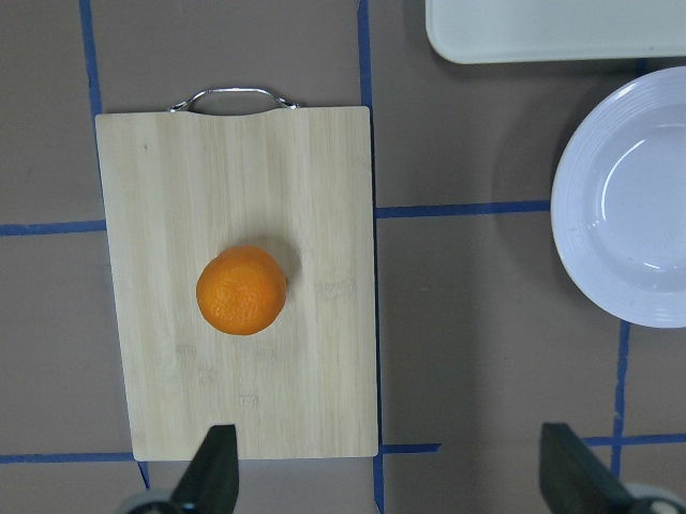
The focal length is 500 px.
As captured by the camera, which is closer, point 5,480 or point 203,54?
point 203,54

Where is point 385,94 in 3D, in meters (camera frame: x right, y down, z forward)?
(0.032, -0.136, 0.416)

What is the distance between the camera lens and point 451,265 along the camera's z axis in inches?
17.71

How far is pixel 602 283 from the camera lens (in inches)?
16.86

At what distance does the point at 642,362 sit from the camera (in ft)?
1.555

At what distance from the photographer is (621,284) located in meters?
0.431

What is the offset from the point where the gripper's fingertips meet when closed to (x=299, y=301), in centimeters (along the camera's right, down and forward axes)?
(-5.5, -1.8, 28.0)

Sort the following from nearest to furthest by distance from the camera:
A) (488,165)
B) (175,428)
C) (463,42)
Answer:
(463,42)
(488,165)
(175,428)

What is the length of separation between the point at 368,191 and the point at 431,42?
0.129m

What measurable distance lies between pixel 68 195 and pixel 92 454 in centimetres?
25.6

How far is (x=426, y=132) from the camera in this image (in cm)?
42.4

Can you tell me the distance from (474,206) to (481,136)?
60 millimetres

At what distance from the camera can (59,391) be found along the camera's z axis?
18.59 inches

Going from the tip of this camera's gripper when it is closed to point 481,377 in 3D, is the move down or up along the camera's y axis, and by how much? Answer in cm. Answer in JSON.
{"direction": "down", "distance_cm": 5.8}

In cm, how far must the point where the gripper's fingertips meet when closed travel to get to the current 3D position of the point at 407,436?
35.0

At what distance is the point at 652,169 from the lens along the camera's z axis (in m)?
0.431

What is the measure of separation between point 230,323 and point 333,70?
0.734 ft

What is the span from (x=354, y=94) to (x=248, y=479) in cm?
38.1

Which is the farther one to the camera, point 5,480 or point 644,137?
point 5,480

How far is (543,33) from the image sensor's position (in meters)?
0.406

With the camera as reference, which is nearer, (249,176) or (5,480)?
(249,176)

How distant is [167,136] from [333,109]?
138 millimetres

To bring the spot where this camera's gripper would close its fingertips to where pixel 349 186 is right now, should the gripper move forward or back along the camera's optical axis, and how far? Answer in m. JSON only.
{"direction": "forward", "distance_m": 0.258}

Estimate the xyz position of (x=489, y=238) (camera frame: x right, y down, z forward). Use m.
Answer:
(0.127, -0.016, 0.445)

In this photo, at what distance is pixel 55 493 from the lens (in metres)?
0.496

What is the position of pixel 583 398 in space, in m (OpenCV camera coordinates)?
(0.229, 0.139, 0.481)

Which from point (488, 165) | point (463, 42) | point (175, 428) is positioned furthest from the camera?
point (175, 428)
